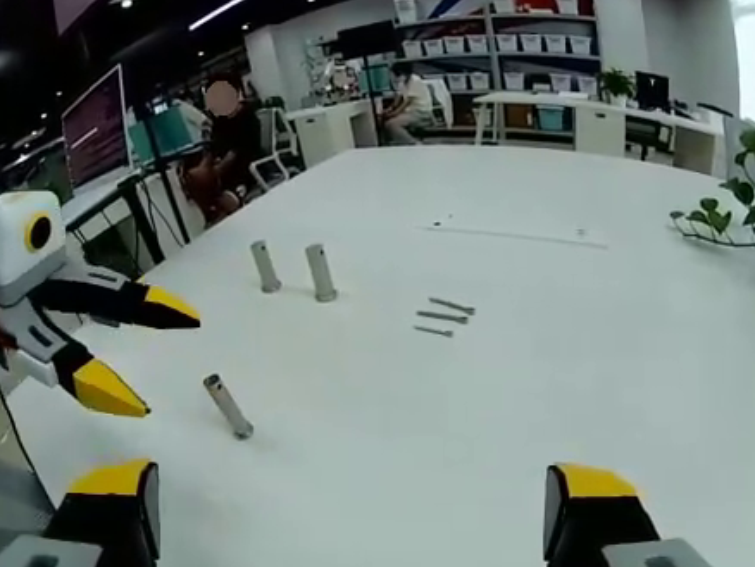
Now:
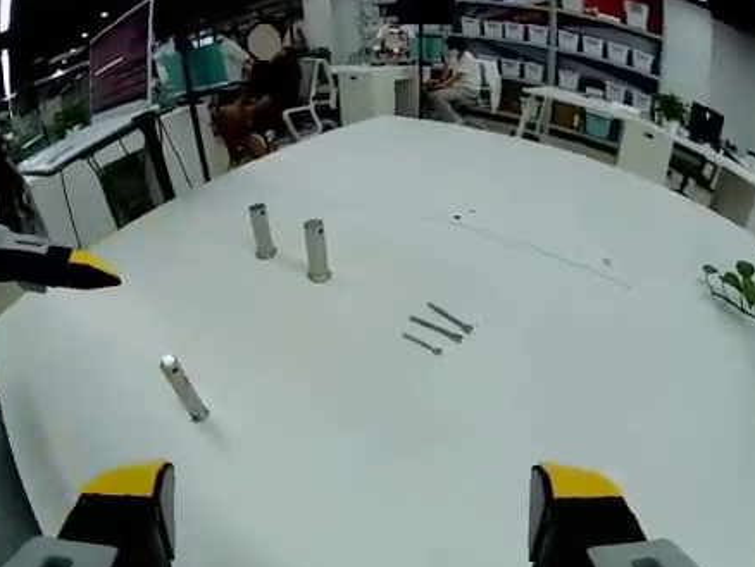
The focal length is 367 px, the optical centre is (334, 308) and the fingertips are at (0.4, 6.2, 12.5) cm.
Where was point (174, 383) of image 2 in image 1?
[219, 400]
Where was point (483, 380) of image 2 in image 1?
[492, 349]
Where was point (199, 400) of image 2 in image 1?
[242, 417]
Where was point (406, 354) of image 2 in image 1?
[418, 344]
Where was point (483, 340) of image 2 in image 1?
[485, 318]
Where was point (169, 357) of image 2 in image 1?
[211, 375]
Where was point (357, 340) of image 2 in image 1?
[374, 340]
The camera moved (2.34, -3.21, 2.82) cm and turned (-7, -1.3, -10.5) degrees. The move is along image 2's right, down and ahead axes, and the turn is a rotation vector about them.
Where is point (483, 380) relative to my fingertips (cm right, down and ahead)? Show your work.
In image 1: (492, 349)
Lens distortion: small
Corrected for the turn = (492, 349) rotated by (7, 1.3, 10.5) degrees = (494, 333)
Disparity in y = 333 - 380 = -47 px
Pixels from centre = 333 - 308 = 25 px
Depth = (focal length · move down - pixels from centre · move ahead) / disparity = (367 · (-3.21) - 25 · 2.82) / (-47) = (-1178.07 - 70.5) / (-47) = -1248.57 / (-47) = 26.6 cm
Right of the camera ≈ 11.7 cm
Down from the camera ≈ 5.6 cm
From the fingertips = (right, down, depth) - fingertips = (11.7, 5.6, 26.6) - (0.4, 6.2, 12.5) = (11.3, -0.6, 14.1) cm
Is that point where the fingertips would close? no
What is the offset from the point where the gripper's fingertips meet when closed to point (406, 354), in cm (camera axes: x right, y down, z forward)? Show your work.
In image 1: (418, 344)
Lens distortion: small
Corrected for the turn = (418, 344) rotated by (7, 1.3, 10.5) degrees = (422, 315)
Disparity in y = 315 - 354 = -39 px
Pixels from centre = 315 - 308 = 7 px
Depth = (focal length · move down - pixels from centre · move ahead) / disparity = (367 · (-3.21) - 7 · 2.82) / (-39) = (-1178.07 - 19.74) / (-39) = -1197.81 / (-39) = 30.7 cm
Right of the camera ≈ 6.2 cm
Down from the camera ≈ 4.0 cm
From the fingertips = (right, down, depth) - fingertips = (6.2, 4.0, 30.7) - (0.4, 6.2, 12.5) = (5.8, -2.2, 18.2) cm
Is that point where the fingertips would close? no
